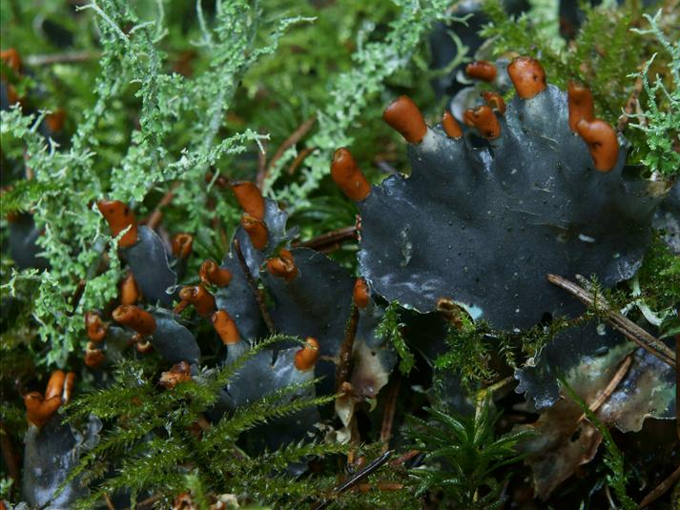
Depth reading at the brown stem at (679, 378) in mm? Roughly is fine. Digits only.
119

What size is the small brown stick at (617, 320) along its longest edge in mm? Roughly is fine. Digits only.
17

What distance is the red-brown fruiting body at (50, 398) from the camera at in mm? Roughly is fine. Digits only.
133

